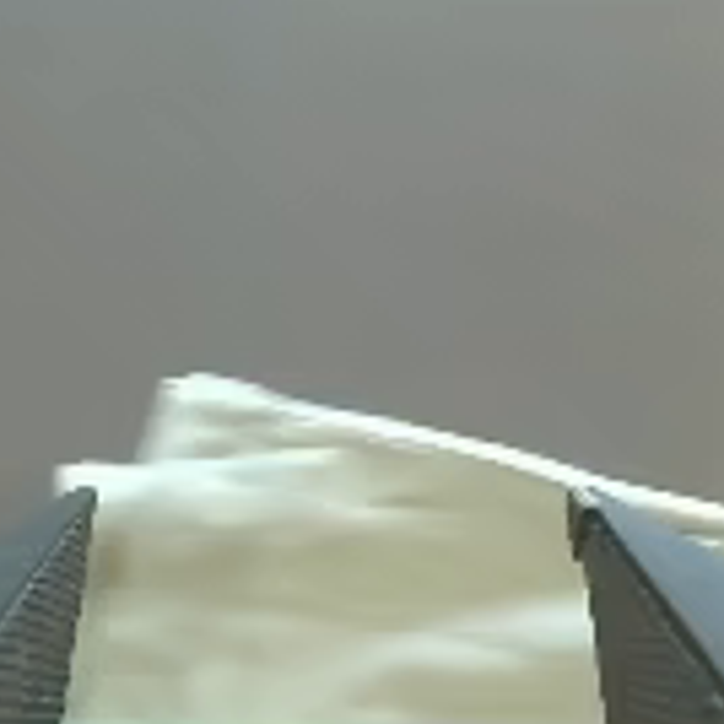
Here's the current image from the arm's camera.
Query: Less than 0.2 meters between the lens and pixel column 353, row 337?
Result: No.
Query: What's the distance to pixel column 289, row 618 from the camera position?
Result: ~0.332 meters.
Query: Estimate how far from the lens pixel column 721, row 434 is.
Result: ~0.374 meters.
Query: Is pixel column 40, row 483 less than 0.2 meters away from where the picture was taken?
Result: No.
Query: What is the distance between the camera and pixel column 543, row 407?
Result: ~0.369 meters.
